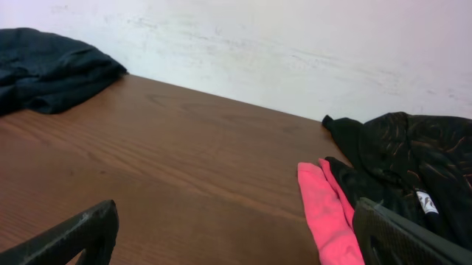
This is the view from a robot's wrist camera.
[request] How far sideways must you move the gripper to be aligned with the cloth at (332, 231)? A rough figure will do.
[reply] Right 5 in
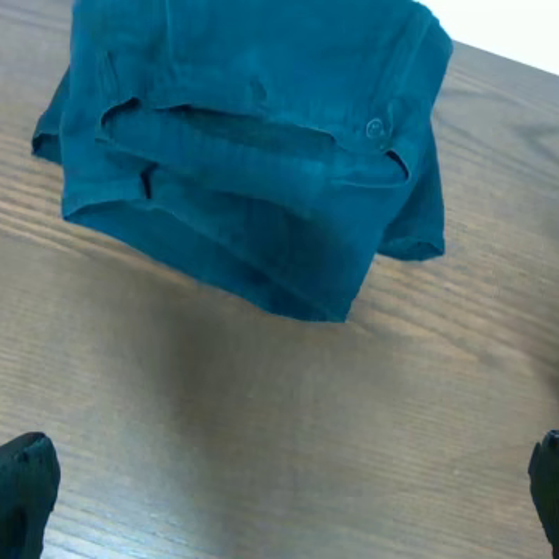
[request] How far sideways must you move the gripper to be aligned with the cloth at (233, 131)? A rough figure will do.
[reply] Left 2 in
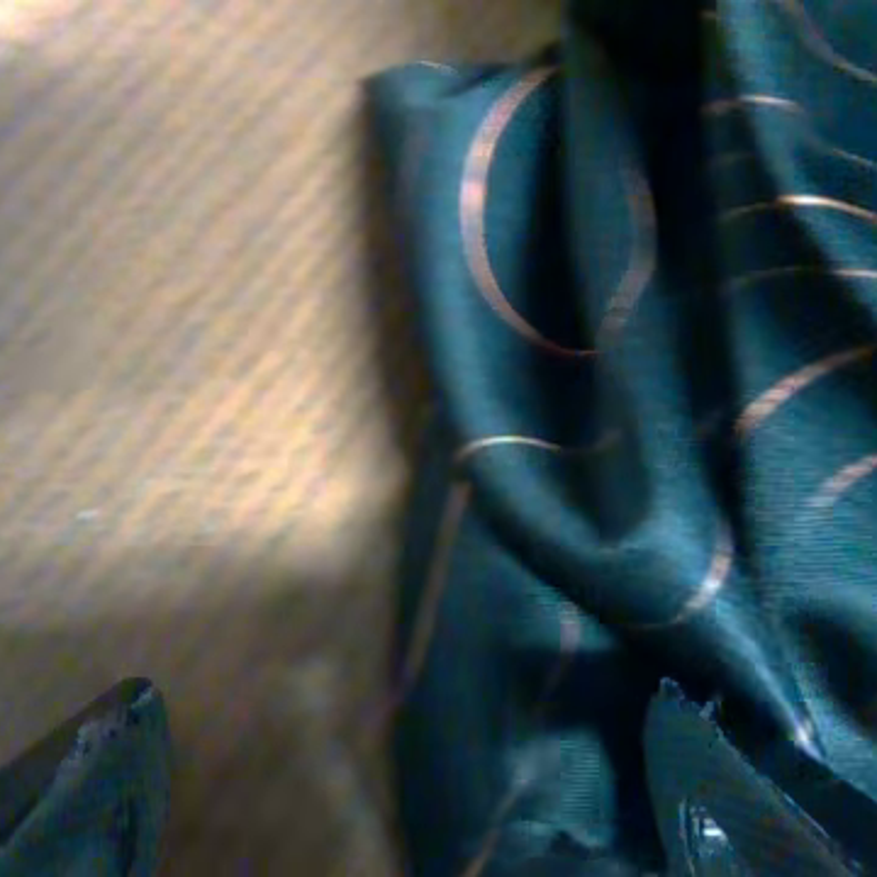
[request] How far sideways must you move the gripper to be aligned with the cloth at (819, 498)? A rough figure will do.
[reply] Right 2 in
